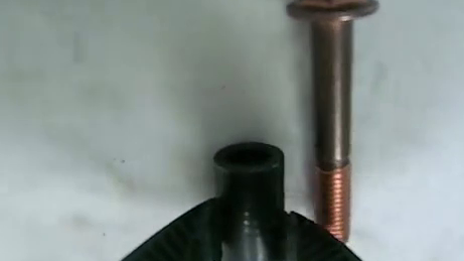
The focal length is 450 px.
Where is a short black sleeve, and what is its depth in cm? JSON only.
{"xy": [250, 177], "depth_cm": 12.4}
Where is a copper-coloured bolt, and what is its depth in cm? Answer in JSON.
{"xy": [332, 95], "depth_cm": 13.3}
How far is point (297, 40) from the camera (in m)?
0.13
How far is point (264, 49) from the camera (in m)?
0.13
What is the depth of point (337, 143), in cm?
14.1
